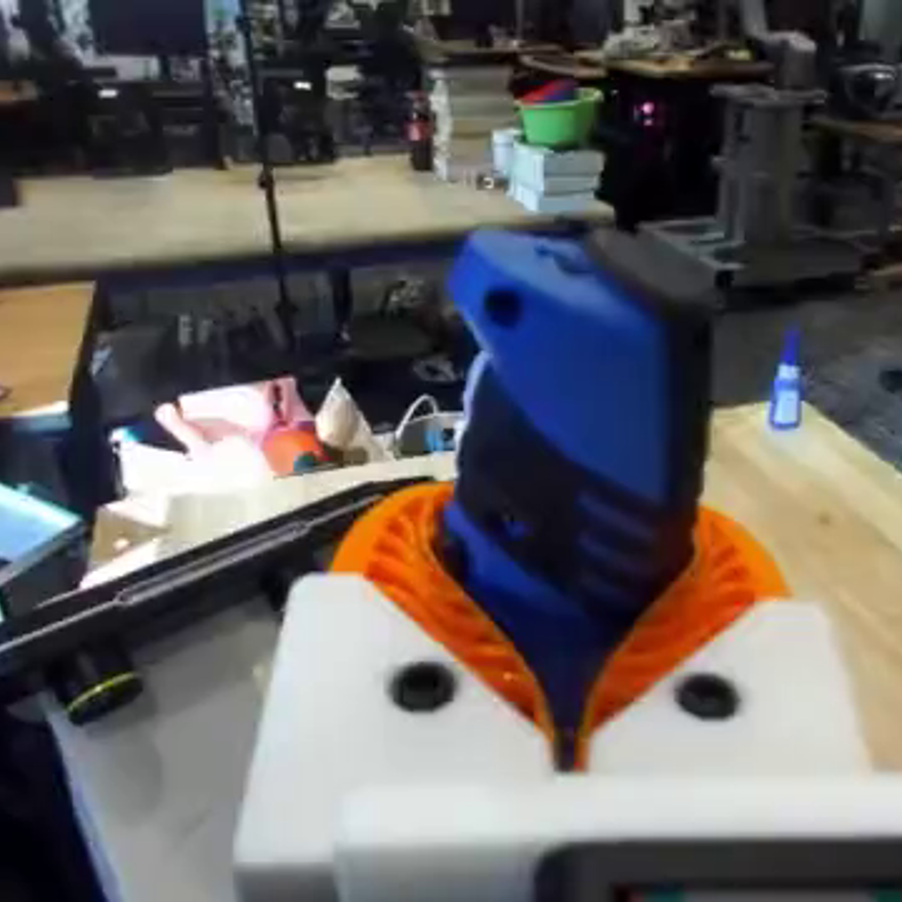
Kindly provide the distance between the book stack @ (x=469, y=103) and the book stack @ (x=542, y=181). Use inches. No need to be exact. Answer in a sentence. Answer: The book stack @ (x=469, y=103) and the book stack @ (x=542, y=181) are 14 in apart.
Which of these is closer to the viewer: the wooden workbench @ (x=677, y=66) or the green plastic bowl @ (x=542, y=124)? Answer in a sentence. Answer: Depth-wise, of the wooden workbench @ (x=677, y=66) and the green plastic bowl @ (x=542, y=124), the nearer is the green plastic bowl.
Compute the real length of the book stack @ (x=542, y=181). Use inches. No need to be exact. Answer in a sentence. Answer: The actual length of the book stack @ (x=542, y=181) is close to 8 in.
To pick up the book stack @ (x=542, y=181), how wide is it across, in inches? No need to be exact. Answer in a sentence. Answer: The true width of the book stack @ (x=542, y=181) is 5 in.
